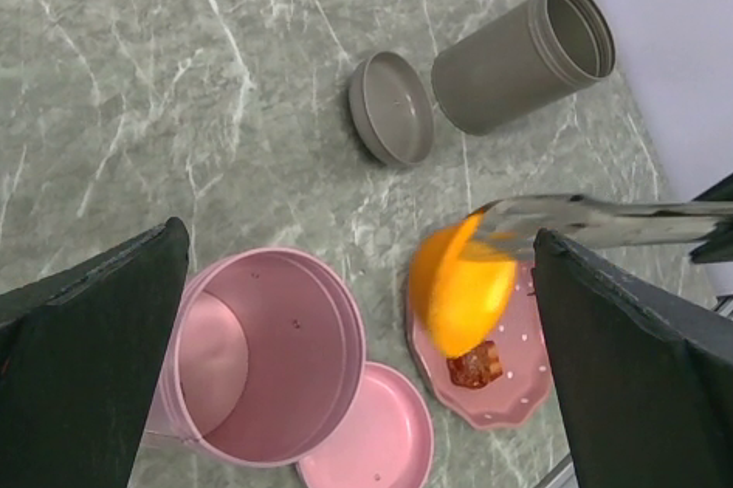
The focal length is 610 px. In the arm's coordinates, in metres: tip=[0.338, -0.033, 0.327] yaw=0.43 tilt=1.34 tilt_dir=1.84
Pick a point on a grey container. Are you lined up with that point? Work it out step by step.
Grey container: at (547, 48)
Going straight down, the gripper lands at: (91, 352)
Offset right in the picture ≈ 0.299 m
Offset up in the picture ≈ 0.273 m
Picture right, in the arm's axes = (cos(yaw), sin(yaw)) = (cos(0.43), sin(0.43)) = (0.909, 0.417)
Picture up, in the arm's axes = (-sin(yaw), cos(yaw)) = (-0.417, 0.909)
Move = offset right × picture right + offset up × picture up = 0.299 × (0.909, 0.417) + 0.273 × (-0.417, 0.909) = (0.158, 0.373) m
Target = tip + move = (0.338, -0.033) + (0.158, 0.373) = (0.496, 0.340) m
Distance to move = √(0.158² + 0.373²) = 0.405 m
Lined up (within 0.02 m)? 0.405 ≥ 0.02, so no
